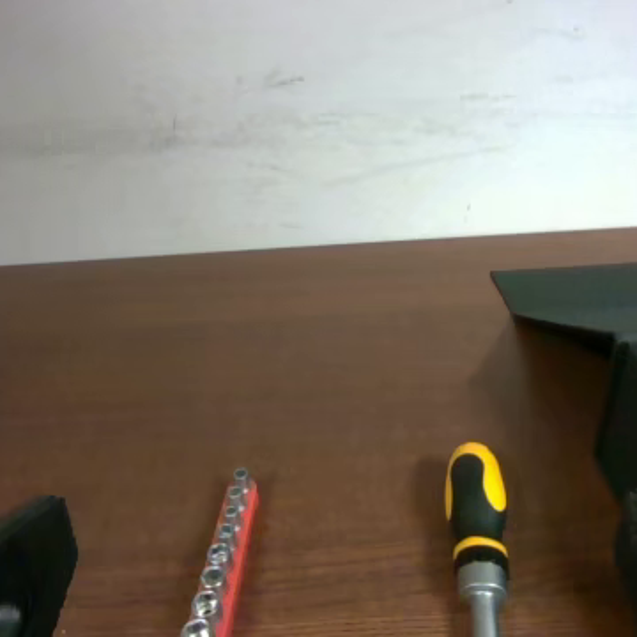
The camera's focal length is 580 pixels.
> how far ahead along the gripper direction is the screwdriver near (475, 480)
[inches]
6.0
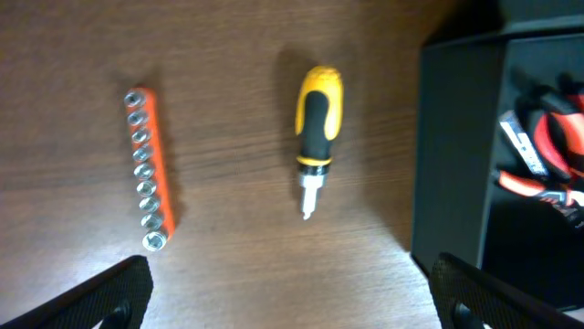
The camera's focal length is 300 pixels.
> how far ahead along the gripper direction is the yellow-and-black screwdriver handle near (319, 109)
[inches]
4.8
